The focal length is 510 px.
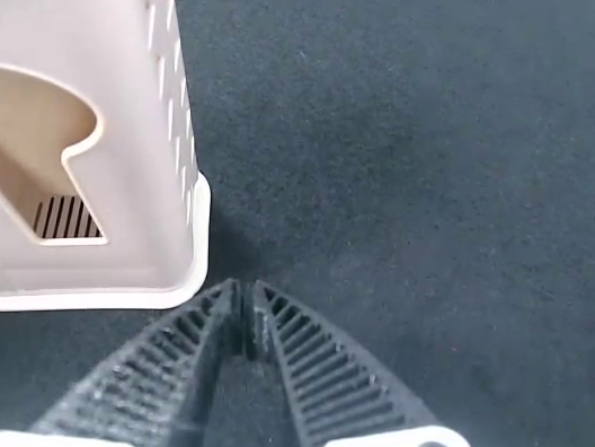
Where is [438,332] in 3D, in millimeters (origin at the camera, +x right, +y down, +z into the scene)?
(54, 41, 201)

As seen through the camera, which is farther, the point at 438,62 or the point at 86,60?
the point at 438,62

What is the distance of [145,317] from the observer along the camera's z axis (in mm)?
194

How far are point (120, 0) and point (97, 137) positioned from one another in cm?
3.1

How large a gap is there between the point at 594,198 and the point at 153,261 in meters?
0.19

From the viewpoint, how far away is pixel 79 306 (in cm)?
19.1

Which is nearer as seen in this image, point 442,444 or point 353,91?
point 442,444

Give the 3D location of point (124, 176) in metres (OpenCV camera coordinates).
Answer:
(-0.044, -0.012, 0.127)

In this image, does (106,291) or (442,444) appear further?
(106,291)

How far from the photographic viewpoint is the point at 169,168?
140mm

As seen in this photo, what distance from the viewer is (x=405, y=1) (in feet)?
0.94

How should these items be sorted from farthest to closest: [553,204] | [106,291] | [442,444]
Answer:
1. [553,204]
2. [106,291]
3. [442,444]

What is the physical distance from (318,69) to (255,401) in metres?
0.16

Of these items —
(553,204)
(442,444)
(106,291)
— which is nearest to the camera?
(442,444)

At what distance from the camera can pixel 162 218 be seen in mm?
151

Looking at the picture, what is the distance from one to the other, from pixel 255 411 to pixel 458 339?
8.1 centimetres

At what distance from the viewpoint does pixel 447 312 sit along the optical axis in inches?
8.06

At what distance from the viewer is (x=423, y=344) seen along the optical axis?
7.79 inches

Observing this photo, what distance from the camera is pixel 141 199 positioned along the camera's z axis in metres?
0.14

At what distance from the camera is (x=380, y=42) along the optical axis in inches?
10.67

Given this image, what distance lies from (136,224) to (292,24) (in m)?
0.17

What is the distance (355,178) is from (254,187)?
0.150 feet

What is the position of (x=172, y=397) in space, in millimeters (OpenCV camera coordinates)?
(-22, 30, 89)
